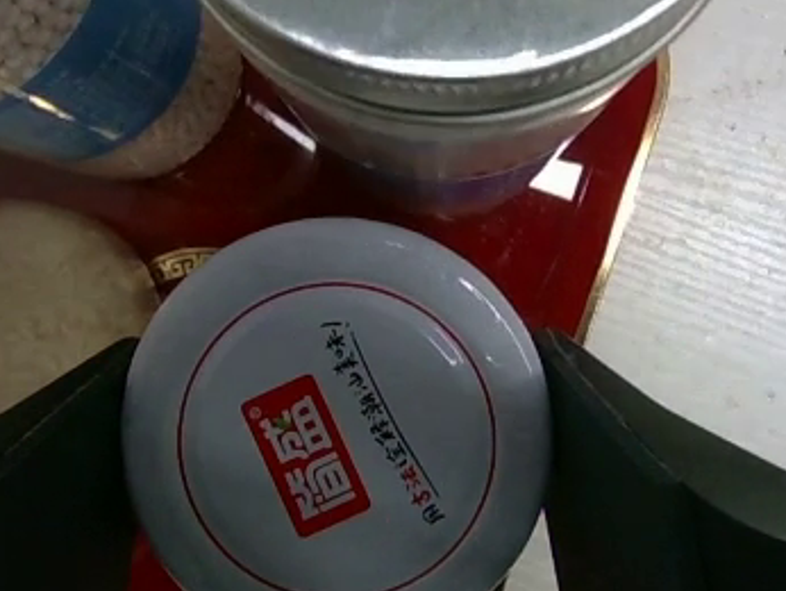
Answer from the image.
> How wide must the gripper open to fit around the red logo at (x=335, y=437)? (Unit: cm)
1.0
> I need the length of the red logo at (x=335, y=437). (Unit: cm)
2.0
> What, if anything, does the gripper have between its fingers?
It has a round item with a pale lid between its two dark fingers.
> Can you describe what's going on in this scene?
Seen from above, several round containers and objects are gathered on and around a glossy red surface with a gold edge. A pale round lid with a red logo and Chinese writing sits between two dark gripper fingers, near a silver metal lid and a container with a blue band. A whitish surface with faint streaks is visible on the right.
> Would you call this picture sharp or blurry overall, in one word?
Blurry
